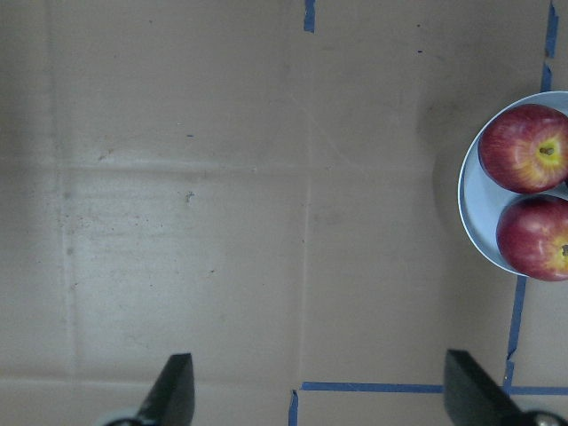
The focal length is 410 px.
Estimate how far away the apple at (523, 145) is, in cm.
35.4
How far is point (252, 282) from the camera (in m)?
0.433
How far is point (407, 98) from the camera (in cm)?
40.3
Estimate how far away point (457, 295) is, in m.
0.437
